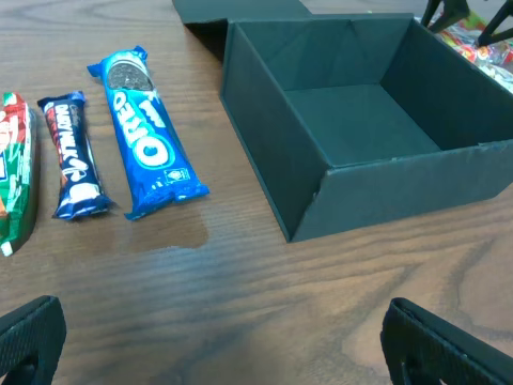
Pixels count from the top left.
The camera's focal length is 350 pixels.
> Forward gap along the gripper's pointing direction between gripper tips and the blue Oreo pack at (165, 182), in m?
0.146 m
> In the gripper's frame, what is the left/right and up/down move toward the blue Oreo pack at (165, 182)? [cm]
left: 3.7 cm, then down: 2.5 cm
